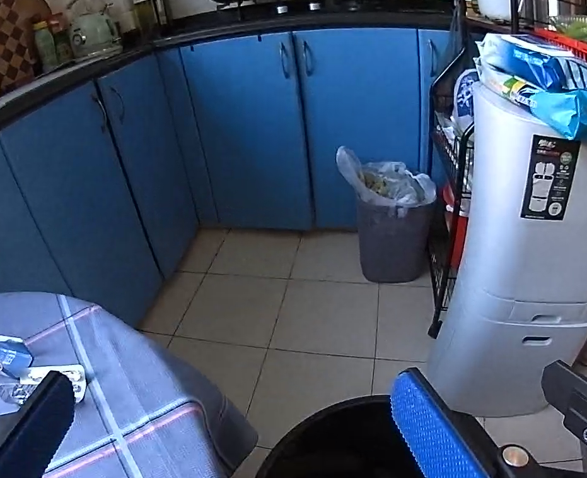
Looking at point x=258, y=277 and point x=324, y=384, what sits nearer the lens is point x=324, y=384.
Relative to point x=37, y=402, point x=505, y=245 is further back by 49.8cm.
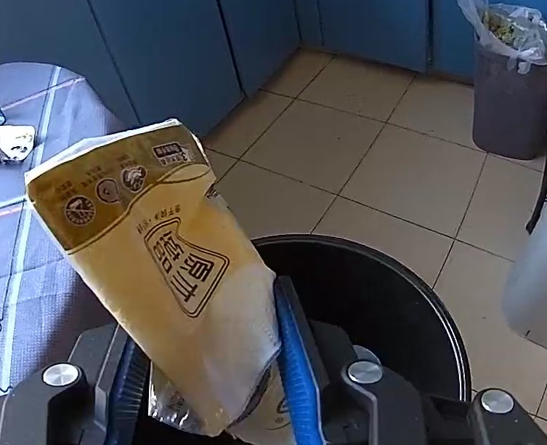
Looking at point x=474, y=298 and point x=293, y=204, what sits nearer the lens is point x=474, y=298.
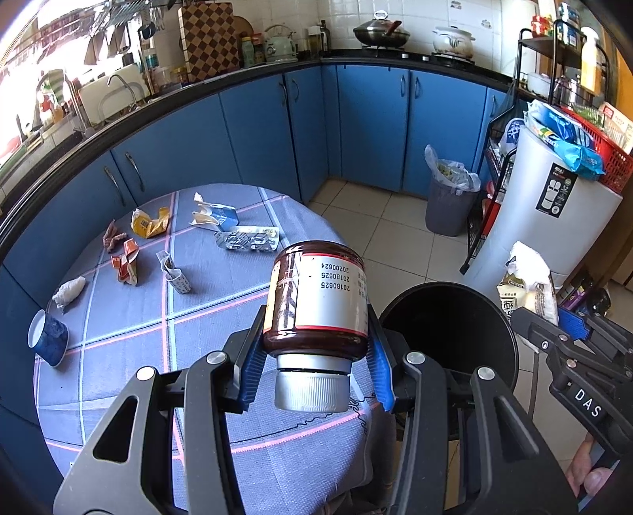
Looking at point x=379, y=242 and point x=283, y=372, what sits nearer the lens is point x=283, y=372.
